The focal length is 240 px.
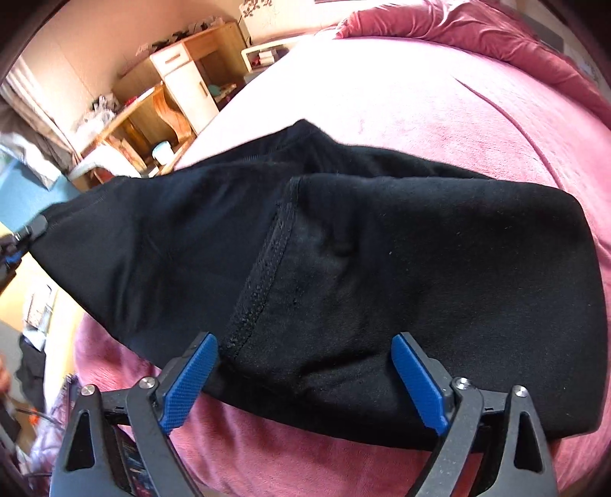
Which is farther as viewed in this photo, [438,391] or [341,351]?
[341,351]

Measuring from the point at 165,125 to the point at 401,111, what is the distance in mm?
1441

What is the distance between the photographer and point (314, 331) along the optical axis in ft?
0.387

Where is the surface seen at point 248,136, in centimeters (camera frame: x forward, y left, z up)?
(28.1, 7.4, 17.7)

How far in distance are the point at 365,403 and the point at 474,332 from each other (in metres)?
0.067

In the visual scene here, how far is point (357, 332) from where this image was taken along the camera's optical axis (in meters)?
0.116

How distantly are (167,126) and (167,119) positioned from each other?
13.7cm

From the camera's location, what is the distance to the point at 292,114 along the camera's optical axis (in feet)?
0.912

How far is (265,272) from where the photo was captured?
0.131 metres

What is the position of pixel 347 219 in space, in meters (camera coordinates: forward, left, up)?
(0.134, -0.026, 0.027)

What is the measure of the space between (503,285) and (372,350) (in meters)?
0.084

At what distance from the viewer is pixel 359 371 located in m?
0.107

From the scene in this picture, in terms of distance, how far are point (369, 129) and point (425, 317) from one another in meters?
0.210

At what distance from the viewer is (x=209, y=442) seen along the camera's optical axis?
0.417 feet

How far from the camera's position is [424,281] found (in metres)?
0.113

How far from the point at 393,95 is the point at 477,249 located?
0.916 feet

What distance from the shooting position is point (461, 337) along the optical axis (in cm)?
9.8

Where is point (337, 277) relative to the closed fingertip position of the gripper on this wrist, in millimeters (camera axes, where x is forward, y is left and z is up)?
(0, -18, 30)

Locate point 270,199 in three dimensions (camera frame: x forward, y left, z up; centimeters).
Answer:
(18.2, 2.6, 5.3)

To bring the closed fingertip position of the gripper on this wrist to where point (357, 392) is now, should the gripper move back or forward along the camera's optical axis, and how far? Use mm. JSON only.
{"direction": "back", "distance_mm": 30}

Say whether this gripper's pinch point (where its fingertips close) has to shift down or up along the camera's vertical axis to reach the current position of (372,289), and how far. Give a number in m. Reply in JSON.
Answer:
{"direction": "up", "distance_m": 0.024}

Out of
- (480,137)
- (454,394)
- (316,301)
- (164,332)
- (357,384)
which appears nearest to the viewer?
(454,394)

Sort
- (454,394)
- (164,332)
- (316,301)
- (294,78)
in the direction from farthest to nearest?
(294,78)
(164,332)
(316,301)
(454,394)

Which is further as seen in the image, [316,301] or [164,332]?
[164,332]

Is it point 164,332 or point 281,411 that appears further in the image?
point 164,332

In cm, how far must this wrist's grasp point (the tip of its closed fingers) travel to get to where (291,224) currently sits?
6.4

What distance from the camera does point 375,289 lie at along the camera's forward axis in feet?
0.409
